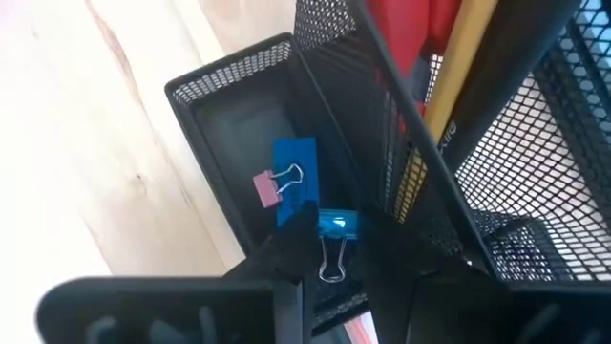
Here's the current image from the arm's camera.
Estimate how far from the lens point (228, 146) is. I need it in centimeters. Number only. 14.4
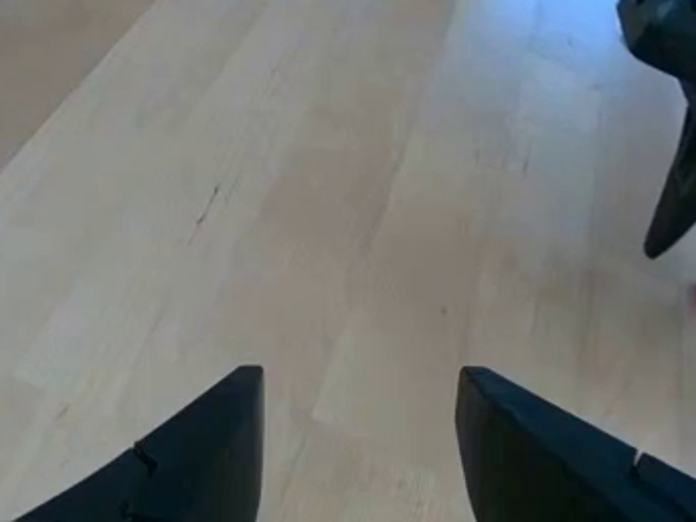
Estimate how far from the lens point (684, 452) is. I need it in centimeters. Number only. 26.8
